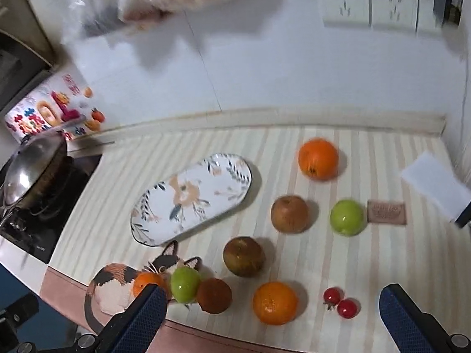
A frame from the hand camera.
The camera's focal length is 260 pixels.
Input: From a fixed spot the same distance from both, which of the green apple or the oval plate located at (192,198) would need more zoom to fill the frame?
Output: the green apple
Input: If a lidar swept both from the same distance, which of the green apple or the oval plate located at (192,198) would it hit with fewer beams?
Output: the green apple
